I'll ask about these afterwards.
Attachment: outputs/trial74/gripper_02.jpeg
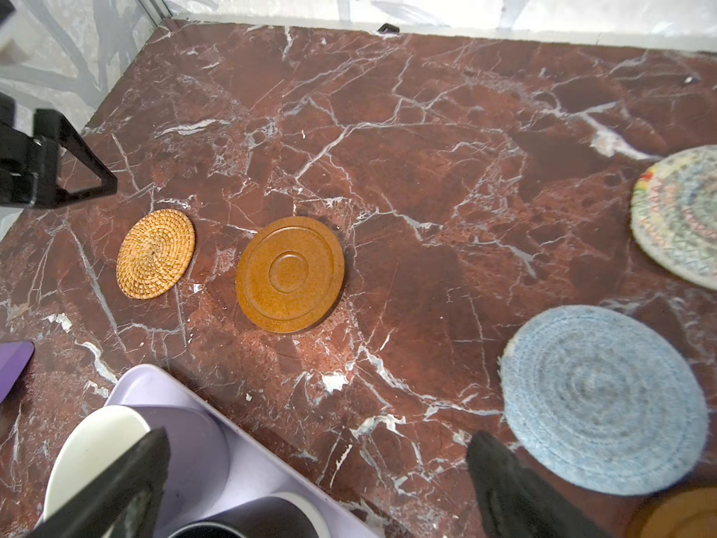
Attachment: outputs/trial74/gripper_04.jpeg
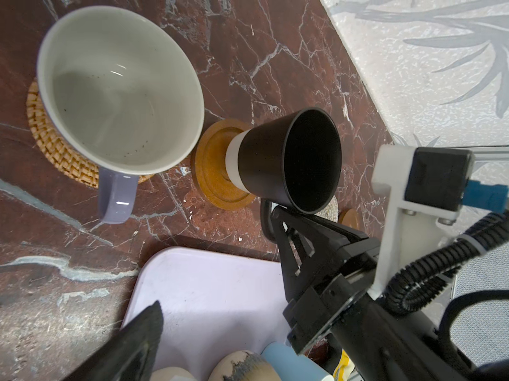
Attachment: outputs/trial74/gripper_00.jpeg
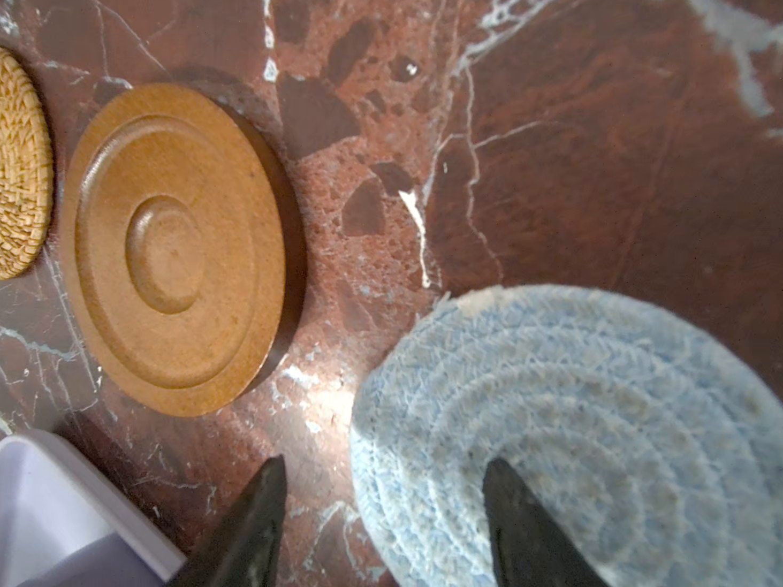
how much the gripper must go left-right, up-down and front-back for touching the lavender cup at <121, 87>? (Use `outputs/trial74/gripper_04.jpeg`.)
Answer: 0.121 meters left; 0.080 meters up; 0.149 meters forward
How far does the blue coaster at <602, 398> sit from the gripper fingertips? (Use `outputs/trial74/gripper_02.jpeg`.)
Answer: about 0.213 meters
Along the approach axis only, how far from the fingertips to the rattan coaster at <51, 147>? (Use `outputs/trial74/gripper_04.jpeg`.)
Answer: about 0.108 meters
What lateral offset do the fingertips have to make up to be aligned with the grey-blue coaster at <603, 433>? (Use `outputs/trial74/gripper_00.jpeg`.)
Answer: 0.054 meters right
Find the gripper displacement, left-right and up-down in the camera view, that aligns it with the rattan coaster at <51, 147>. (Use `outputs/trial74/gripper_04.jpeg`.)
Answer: 0.164 meters left; 0.041 meters up
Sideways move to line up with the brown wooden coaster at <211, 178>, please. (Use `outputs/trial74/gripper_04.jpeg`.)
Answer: 0.059 meters left
